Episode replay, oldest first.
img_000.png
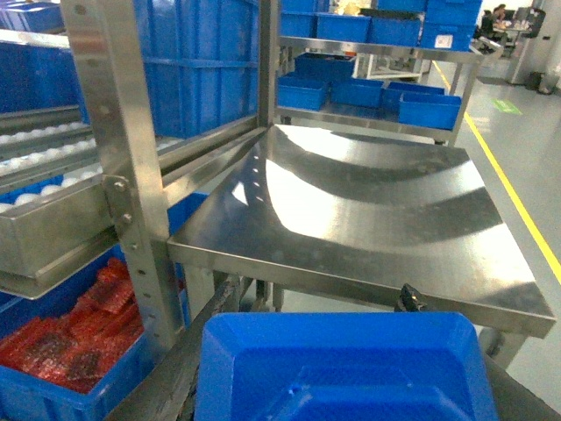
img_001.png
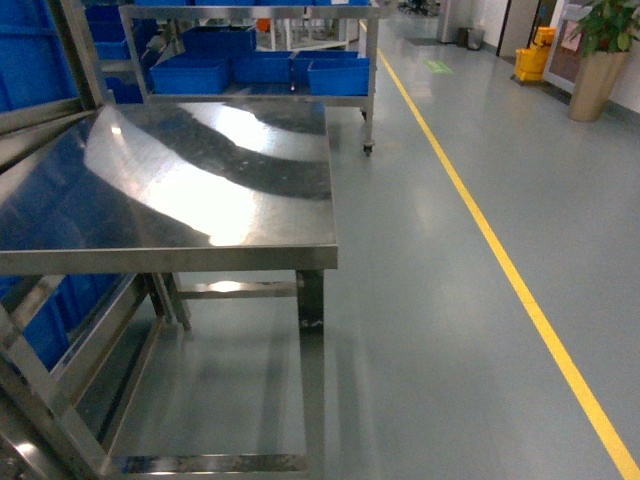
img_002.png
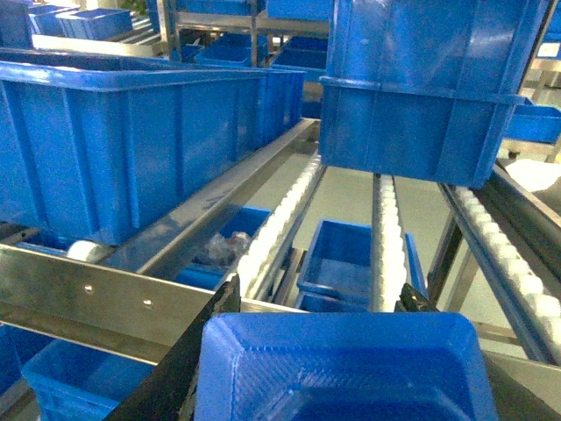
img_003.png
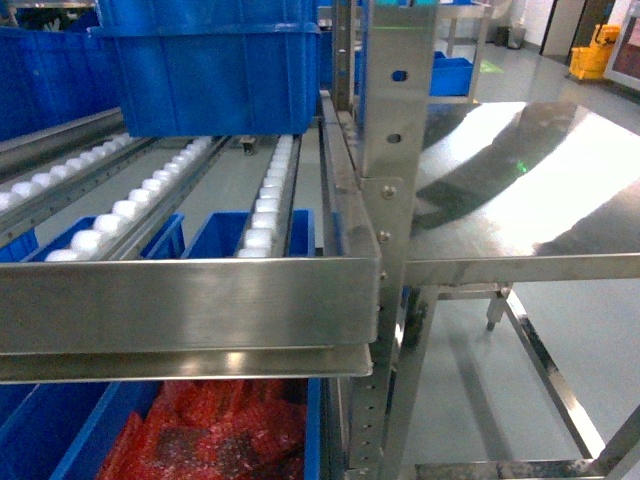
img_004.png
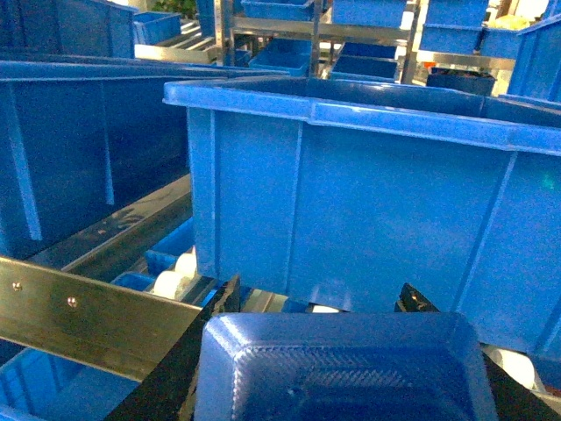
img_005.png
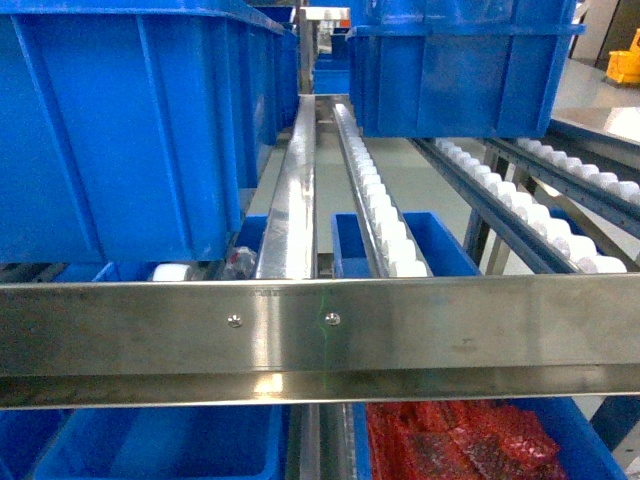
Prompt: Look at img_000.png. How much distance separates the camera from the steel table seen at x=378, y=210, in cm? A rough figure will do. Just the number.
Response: 67

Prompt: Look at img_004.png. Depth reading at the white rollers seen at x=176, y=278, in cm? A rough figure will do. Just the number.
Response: 32

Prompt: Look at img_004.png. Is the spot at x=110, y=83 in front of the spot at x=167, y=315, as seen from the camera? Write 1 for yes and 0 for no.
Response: 0

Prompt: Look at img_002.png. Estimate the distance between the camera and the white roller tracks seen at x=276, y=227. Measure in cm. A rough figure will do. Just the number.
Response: 45

